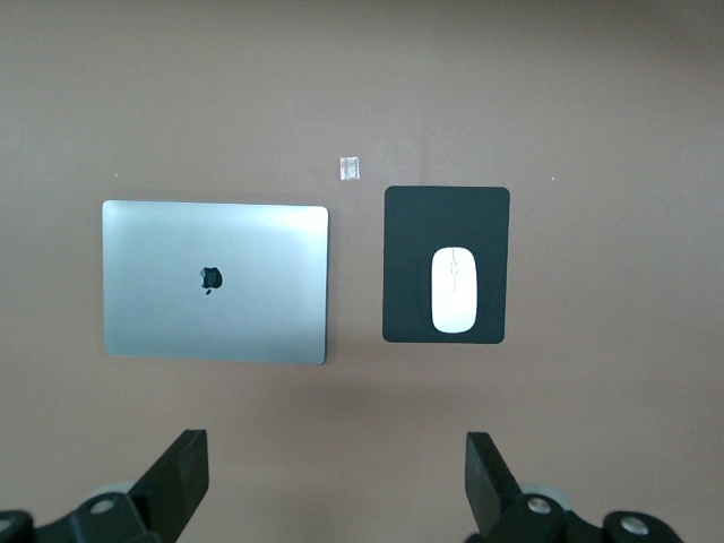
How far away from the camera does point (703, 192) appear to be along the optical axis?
1.819ft

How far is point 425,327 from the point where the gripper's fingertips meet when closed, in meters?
0.429

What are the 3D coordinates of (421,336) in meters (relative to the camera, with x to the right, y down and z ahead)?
(0.074, 0.080, 0.585)

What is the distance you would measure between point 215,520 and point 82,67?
0.644 meters

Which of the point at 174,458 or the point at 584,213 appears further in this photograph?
the point at 584,213

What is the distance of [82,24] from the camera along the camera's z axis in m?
0.561

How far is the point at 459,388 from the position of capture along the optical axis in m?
0.591

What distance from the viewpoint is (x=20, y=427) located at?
2.029 ft

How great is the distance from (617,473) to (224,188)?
65.5 centimetres

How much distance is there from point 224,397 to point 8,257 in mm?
352

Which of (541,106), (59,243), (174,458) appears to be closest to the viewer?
(174,458)

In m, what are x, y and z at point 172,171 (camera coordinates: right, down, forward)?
(-0.255, -0.139, 0.576)

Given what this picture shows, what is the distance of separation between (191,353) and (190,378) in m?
0.039

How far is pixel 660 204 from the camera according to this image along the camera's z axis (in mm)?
558

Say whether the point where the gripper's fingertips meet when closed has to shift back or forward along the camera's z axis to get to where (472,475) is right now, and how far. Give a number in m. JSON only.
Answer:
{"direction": "back", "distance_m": 0.022}

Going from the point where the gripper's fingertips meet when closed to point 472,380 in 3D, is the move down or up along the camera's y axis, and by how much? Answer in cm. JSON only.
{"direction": "down", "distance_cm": 7.8}

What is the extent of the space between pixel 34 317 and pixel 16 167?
0.203 m

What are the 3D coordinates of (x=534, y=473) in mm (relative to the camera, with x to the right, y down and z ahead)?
(232, 271, 598)

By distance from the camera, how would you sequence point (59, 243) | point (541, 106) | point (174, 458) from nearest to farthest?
1. point (174, 458)
2. point (541, 106)
3. point (59, 243)

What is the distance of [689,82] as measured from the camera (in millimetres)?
542

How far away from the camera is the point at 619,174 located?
1.825 feet

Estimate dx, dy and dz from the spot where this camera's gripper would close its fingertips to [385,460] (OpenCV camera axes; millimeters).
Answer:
(37, 193, 440)

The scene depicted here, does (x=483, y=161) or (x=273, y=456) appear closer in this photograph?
(x=483, y=161)

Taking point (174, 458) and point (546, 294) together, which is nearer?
point (174, 458)

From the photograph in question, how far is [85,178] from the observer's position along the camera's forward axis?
1.905ft

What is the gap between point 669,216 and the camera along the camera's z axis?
559 mm

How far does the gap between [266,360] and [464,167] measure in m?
0.363
